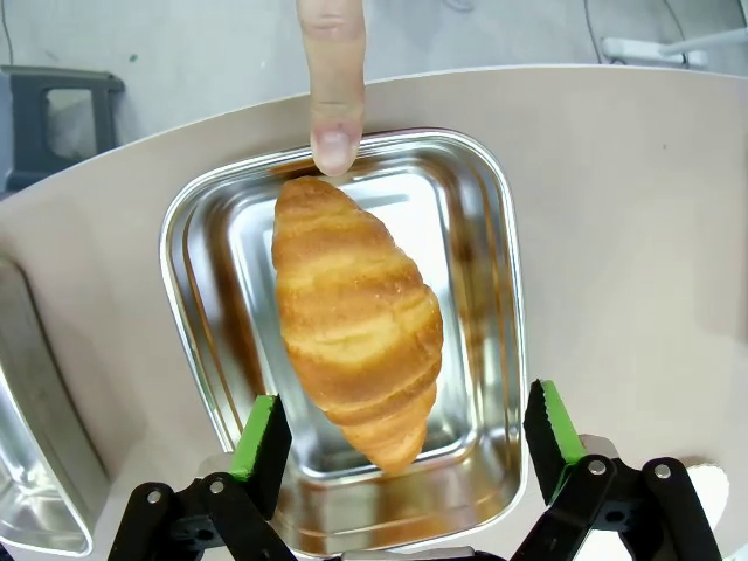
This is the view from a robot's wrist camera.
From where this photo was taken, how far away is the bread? About 15.9 centimetres
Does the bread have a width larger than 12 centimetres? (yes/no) No
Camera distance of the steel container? About 17.0 centimetres
